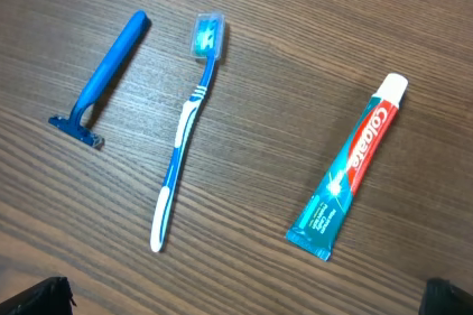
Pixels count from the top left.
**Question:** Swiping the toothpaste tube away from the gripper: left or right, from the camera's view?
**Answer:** right

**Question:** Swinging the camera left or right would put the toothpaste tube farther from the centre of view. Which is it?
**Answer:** left

